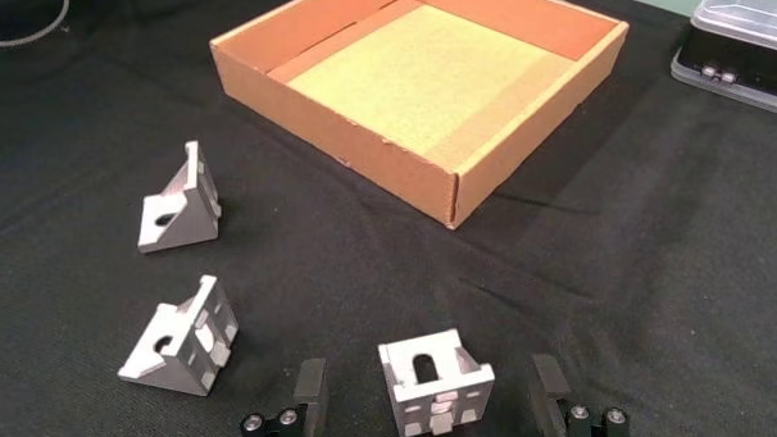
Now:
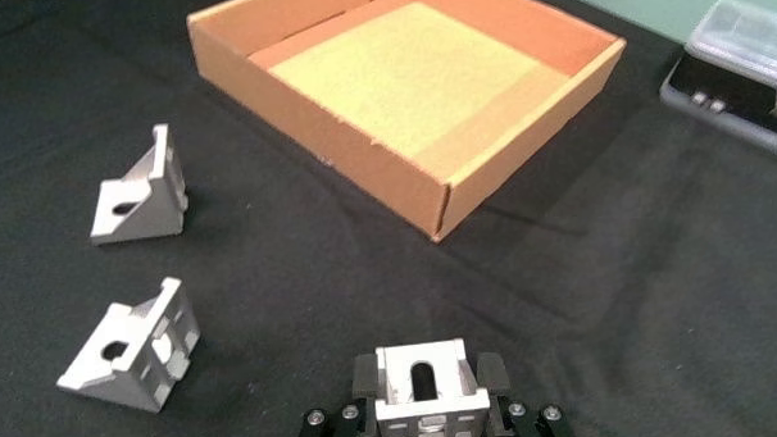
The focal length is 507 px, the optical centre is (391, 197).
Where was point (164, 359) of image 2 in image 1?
[208, 348]
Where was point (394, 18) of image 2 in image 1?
[403, 23]
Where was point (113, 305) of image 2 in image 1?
[161, 305]
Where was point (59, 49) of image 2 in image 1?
[100, 82]
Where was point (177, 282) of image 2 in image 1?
[213, 279]
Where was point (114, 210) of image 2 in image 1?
[157, 222]
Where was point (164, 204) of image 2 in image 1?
[200, 213]
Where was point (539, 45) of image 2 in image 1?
[545, 35]
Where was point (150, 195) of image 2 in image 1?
[186, 206]
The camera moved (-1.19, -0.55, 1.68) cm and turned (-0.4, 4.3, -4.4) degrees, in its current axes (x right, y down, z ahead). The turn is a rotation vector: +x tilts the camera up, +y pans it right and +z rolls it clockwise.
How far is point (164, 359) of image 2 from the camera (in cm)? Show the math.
Same point in image 1: (208, 348)
Lens distortion: small
Corrected for the turn = (208, 348) rotated by (0.4, -4.3, 4.4) degrees = (153, 332)
Shift in y = 332 − 359 = -27 px
Pixels from centre = 332 − 197 = 135 px
Depth = (focal length × move down − pixels from centre × move ahead) ÷ shift = (507 × (-0.55) − 135 × 1.68) ÷ (-27) = (-278.85 − 226.8) ÷ (-27) = -505.65 ÷ (-27) = 18.7 cm
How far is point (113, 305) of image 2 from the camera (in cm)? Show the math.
Same point in image 1: (161, 305)
Lens distortion: small
Corrected for the turn = (161, 305) rotated by (0.4, -4.3, 4.4) degrees = (106, 285)
Shift in y = 285 − 305 = -20 px
Pixels from centre = 285 − 197 = 88 px
Depth = (focal length × move down − pixels from centre × move ahead) ÷ shift = (507 × (-0.55) − 88 × 1.68) ÷ (-20) = (-278.85 − 147.84) ÷ (-20) = -426.69 ÷ (-20) = 21.3 cm
